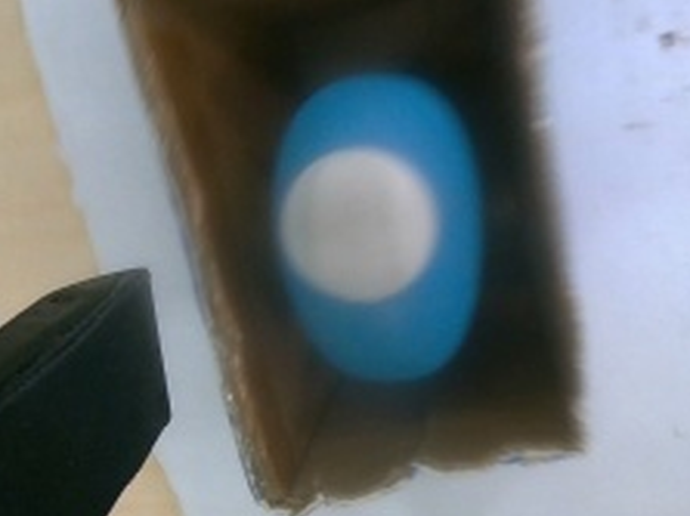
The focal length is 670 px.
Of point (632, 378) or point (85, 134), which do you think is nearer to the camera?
point (632, 378)

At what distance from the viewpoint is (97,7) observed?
0.349m

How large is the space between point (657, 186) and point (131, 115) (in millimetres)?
265

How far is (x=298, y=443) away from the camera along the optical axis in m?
0.222

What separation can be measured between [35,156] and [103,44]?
0.075 m

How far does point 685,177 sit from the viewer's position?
0.302 meters

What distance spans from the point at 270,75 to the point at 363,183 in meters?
0.147

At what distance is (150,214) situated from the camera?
1.210ft

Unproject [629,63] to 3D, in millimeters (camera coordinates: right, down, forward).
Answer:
(132, -90, 298)

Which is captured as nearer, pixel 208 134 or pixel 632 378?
pixel 208 134

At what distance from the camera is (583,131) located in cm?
30.7

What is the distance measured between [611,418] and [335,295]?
9.44 inches

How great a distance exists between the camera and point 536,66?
305 mm

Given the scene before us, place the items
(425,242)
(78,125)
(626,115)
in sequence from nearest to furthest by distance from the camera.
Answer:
(425,242) → (626,115) → (78,125)

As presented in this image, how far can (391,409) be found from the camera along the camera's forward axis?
0.236m

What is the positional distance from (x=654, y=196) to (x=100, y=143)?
0.924ft

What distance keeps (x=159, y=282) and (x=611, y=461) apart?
10.20 inches

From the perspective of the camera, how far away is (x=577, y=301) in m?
0.322

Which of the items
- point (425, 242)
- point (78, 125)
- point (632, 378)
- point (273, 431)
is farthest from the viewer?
point (78, 125)

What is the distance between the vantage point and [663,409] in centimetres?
32.5

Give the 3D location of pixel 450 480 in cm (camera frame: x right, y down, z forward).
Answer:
(5.7, 11.9, 35.2)

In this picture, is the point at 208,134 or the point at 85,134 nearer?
the point at 208,134

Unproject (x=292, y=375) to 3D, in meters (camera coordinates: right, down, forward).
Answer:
(-0.017, 0.040, 0.229)
